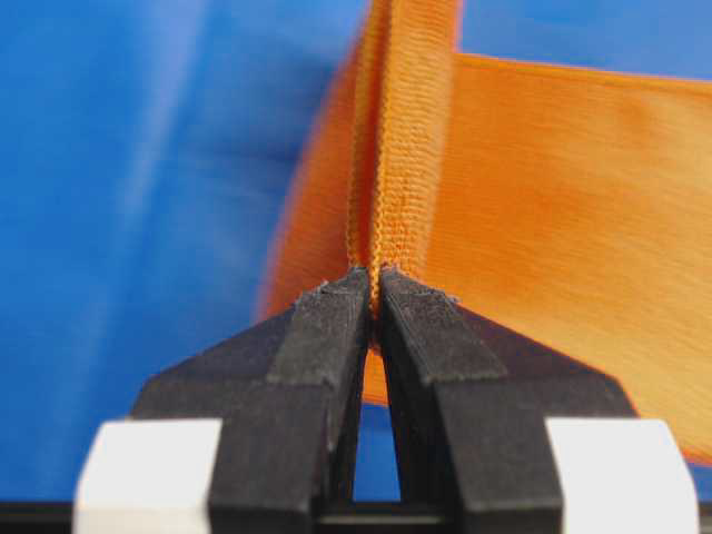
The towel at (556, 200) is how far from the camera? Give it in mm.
approx. 247 mm
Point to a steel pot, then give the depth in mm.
not in frame
